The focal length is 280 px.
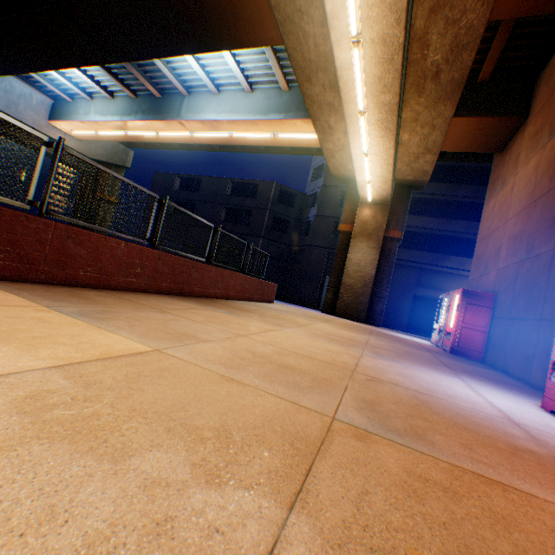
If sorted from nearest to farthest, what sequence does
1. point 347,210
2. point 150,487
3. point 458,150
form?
point 150,487
point 458,150
point 347,210

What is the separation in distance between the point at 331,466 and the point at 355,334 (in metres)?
6.55

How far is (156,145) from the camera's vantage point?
68.2 ft

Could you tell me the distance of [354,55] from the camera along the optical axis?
6078 mm

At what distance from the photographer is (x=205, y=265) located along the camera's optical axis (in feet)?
24.9

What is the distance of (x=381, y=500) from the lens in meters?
1.09

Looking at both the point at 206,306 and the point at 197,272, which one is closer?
the point at 206,306

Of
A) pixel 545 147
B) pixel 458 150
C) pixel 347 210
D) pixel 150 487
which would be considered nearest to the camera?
pixel 150 487

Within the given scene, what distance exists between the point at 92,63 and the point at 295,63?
8.78 meters

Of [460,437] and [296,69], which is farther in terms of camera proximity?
[296,69]

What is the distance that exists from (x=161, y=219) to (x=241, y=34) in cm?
616

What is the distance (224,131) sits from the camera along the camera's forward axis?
13.6 m

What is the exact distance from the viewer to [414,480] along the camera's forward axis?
4.20 feet

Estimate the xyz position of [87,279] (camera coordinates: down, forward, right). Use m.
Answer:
(0.04, 4.69, -3.22)

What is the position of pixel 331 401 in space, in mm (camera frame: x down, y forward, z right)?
(914, 2037, 398)

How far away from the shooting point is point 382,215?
14000 millimetres

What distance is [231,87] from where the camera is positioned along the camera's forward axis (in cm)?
1270

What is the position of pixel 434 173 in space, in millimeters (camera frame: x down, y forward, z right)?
(-9132, 24453, 13870)

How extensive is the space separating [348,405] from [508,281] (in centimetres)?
785

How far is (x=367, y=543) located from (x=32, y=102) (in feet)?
79.4

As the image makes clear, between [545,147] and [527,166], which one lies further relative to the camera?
[527,166]

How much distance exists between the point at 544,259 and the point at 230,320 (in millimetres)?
6694

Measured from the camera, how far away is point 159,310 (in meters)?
4.12
